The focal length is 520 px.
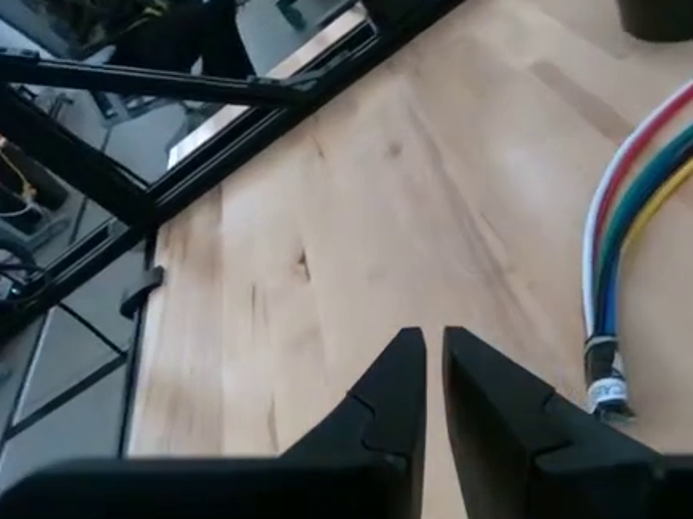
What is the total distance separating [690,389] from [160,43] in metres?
2.426

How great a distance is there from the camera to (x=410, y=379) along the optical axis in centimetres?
8.0

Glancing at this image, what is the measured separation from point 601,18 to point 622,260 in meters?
0.223

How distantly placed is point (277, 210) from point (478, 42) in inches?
9.23

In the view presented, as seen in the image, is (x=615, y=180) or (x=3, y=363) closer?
(x=615, y=180)

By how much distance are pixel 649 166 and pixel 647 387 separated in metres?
0.124

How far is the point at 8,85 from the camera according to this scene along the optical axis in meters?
0.498

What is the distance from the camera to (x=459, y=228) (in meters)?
0.333

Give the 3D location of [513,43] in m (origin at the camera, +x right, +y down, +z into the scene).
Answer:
(0.139, -0.179, 0.420)

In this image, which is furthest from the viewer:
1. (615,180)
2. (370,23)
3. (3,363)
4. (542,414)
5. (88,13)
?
(3,363)

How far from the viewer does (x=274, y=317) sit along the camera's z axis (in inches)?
15.44

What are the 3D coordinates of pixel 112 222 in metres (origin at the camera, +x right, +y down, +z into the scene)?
(-0.273, -0.044, 0.626)

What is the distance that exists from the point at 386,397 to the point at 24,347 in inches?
123.65

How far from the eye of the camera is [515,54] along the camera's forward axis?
40.8 cm

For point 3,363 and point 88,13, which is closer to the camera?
point 88,13

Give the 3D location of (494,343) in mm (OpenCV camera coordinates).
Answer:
(79, 44, 270)

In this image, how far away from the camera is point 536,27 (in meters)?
0.414

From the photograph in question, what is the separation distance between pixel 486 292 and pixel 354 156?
0.215 m

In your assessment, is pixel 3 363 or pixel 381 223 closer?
pixel 381 223

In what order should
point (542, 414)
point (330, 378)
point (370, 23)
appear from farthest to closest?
1. point (370, 23)
2. point (330, 378)
3. point (542, 414)

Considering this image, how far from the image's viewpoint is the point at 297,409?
0.325 metres

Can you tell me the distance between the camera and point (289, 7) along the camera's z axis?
3.098 meters

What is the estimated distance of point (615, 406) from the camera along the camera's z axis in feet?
0.653
